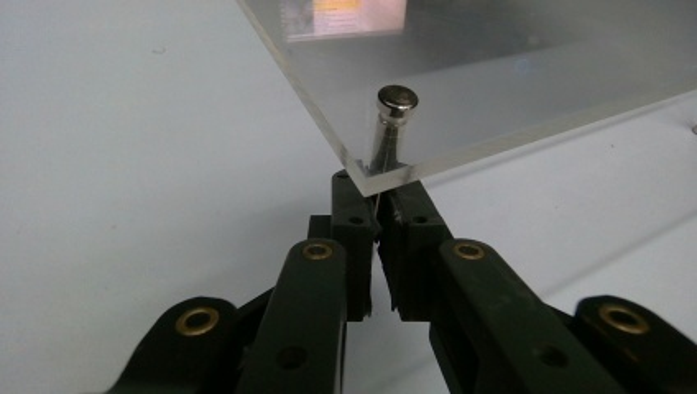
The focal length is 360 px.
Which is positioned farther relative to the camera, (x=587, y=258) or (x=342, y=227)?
(x=587, y=258)

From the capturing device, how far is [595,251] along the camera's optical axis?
5.66 inches

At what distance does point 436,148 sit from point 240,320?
0.122 metres

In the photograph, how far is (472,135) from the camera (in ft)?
0.547

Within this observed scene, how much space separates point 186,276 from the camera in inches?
4.40

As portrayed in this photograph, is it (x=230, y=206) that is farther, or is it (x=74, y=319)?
(x=230, y=206)

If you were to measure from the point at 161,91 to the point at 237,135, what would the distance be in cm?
3.9

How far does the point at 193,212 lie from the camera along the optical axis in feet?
0.403

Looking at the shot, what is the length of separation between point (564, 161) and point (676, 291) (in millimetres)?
67

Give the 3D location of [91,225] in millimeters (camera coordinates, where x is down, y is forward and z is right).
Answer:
(9, 115, -84)

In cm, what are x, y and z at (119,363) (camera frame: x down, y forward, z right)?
(4.6, 9.7, -6.3)

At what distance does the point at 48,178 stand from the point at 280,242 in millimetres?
82

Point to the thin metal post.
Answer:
(387, 143)

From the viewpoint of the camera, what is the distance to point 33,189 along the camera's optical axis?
117 millimetres

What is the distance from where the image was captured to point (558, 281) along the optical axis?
134mm

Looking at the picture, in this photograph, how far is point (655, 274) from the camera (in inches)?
5.64

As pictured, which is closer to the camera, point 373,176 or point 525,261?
point 373,176

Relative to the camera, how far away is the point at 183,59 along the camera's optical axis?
0.158m
